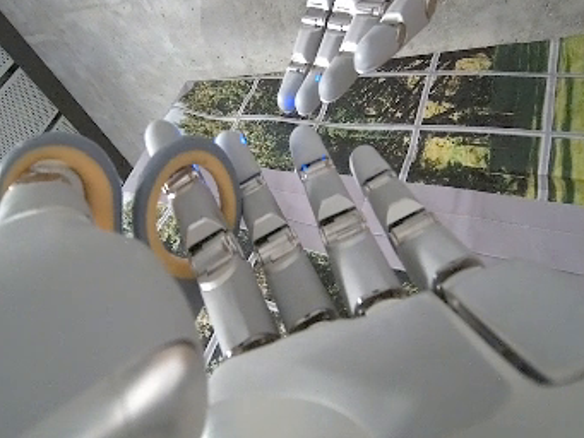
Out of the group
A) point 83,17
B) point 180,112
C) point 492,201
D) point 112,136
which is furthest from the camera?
point 112,136

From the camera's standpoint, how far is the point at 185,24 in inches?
40.08

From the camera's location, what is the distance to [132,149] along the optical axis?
1579mm

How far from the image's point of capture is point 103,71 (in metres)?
1.258

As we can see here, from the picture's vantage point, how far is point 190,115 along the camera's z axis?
933 mm

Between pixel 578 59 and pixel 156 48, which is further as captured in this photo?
pixel 156 48

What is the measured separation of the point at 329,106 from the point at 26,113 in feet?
3.558

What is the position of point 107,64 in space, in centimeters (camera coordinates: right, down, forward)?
(-61.2, -46.9, 122.5)

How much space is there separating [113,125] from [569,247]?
1489mm

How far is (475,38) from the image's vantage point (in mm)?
839

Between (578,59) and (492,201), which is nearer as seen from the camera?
(492,201)

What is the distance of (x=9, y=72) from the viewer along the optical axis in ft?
3.938

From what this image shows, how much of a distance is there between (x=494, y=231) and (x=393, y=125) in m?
0.268

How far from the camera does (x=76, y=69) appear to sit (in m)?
1.283

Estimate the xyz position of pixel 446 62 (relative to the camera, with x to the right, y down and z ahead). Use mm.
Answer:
(308, -290, 794)

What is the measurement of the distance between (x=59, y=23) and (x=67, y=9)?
0.239ft

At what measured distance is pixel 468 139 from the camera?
68.6cm

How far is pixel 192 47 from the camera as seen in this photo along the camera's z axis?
1074 mm

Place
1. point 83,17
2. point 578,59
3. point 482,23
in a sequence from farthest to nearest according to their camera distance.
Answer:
point 83,17 → point 482,23 → point 578,59

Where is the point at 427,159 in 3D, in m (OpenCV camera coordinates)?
(0.235, -0.095, 0.686)

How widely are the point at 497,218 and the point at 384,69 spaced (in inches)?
15.57

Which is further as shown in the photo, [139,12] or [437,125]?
[139,12]

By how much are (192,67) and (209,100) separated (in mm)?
244
